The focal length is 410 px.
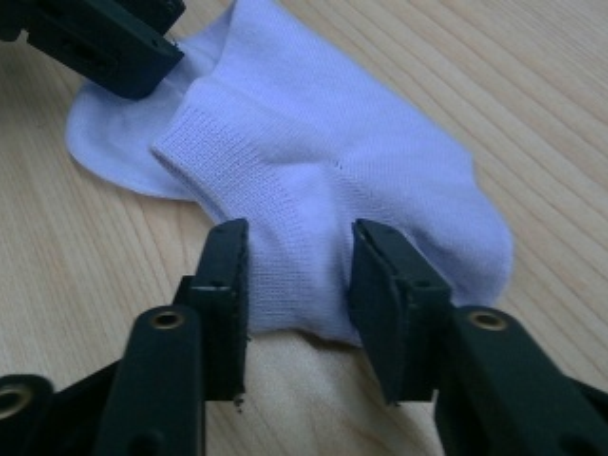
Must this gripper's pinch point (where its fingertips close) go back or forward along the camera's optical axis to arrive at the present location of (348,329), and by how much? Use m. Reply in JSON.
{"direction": "back", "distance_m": 0.018}

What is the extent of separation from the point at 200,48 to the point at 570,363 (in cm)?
14.4

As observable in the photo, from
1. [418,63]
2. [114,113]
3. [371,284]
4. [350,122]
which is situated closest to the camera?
[371,284]

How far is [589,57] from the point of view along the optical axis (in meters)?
0.160

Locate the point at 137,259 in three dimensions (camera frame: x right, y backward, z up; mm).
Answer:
(-48, -116, -9)

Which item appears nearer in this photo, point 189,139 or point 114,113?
point 189,139

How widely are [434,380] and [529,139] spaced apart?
0.100 metres

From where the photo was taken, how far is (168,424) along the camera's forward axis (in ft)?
0.157

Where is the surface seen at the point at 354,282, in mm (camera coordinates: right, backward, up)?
(10, -88, -11)

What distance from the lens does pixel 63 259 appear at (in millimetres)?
114

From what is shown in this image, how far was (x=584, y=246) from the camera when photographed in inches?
4.85

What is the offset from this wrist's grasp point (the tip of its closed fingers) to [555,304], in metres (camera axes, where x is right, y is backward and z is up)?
(0.068, -0.002, -0.014)

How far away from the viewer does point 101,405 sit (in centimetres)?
6.1

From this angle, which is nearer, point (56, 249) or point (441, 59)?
point (56, 249)

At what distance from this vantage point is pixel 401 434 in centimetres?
9.8

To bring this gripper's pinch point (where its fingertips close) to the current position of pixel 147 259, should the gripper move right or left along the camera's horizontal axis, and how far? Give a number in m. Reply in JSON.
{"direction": "left", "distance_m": 0.043}

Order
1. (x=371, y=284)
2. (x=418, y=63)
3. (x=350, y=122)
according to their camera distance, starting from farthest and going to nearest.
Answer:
(x=418, y=63) > (x=350, y=122) > (x=371, y=284)

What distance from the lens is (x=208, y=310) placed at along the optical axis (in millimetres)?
70

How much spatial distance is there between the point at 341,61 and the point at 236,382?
87 mm

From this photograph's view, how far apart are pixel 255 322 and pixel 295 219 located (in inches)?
0.97

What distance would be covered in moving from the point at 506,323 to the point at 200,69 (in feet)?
0.383

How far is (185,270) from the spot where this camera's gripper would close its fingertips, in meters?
0.032

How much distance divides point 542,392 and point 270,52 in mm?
95

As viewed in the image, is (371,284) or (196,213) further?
(196,213)

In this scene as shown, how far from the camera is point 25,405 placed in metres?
0.052

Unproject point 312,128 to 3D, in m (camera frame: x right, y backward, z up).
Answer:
(0.002, -0.100, 0.024)

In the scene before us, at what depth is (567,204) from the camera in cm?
13.0
